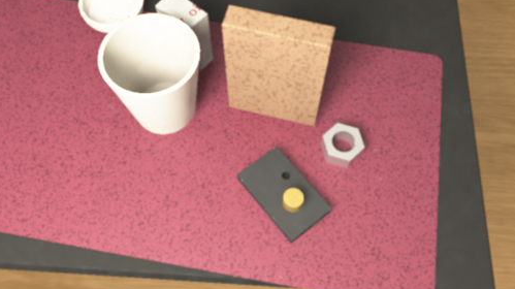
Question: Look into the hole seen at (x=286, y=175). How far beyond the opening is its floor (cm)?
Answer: 0.8 cm

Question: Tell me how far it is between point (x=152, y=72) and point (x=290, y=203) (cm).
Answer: 17.6 cm

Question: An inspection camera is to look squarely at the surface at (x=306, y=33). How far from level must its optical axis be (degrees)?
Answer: 90°

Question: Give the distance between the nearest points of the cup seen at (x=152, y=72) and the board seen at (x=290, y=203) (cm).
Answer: 6.8 cm

